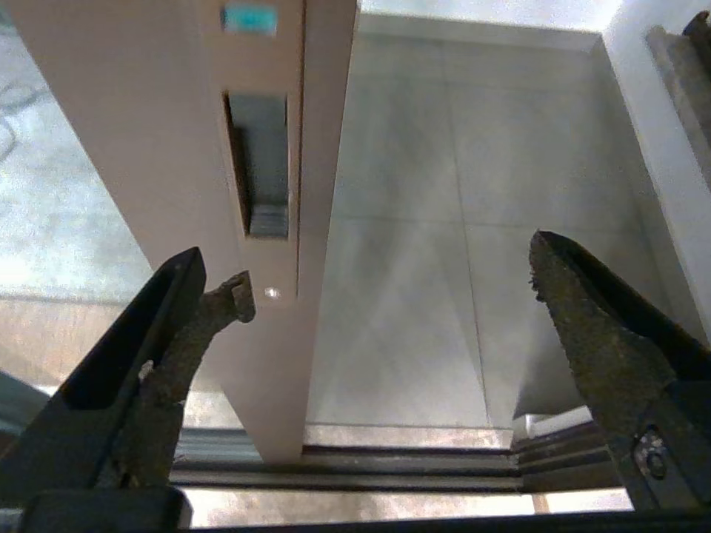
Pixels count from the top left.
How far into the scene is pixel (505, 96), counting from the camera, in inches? I'd say 64 inches.
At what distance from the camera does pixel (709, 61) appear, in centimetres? The camera is 134 centimetres from pixel (709, 61).
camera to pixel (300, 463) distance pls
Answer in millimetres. The camera is 1061 millimetres from pixel (300, 463).
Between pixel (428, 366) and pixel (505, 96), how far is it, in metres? Approximately 0.99 metres.
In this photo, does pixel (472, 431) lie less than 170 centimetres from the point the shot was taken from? yes
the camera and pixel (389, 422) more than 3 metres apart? no
